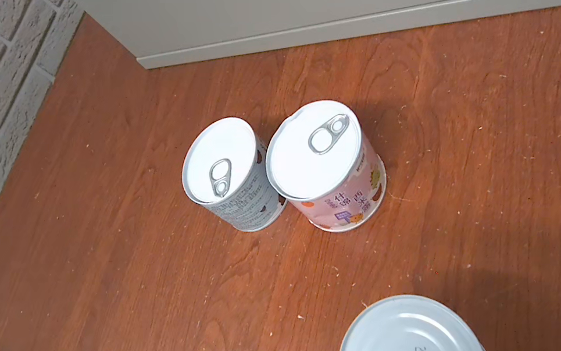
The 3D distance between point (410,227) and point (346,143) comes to 77 millimeters.
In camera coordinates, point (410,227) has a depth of 285 millimeters.
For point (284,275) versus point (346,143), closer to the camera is point (346,143).
